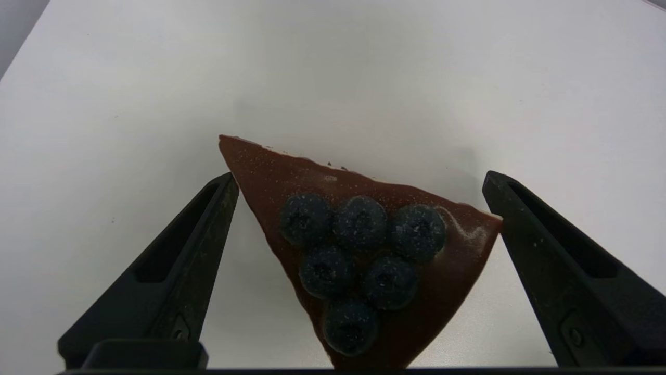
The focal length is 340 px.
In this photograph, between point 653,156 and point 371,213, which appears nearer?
point 371,213

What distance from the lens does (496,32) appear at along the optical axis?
0.15 meters

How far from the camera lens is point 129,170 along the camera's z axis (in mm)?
156

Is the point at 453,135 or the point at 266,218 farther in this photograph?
the point at 453,135

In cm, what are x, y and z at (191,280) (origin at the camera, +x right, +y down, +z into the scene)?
(-3.5, 2.2, 8.2)

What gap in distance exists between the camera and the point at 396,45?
15.2 cm

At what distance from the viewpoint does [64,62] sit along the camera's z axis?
160mm

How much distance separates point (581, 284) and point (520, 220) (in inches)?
1.14

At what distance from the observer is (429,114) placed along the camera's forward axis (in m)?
0.15

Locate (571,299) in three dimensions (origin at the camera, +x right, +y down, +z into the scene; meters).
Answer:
(0.056, 0.026, 0.078)

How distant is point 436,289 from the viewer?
9.4cm

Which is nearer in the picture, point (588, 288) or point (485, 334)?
point (588, 288)

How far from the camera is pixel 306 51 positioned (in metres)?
0.15

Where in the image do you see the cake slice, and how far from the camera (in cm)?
(359, 250), 9.1 cm

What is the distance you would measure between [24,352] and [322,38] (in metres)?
0.20

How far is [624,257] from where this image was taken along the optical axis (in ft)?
0.47

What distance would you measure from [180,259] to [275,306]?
0.257 feet

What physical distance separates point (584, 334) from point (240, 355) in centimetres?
13.0
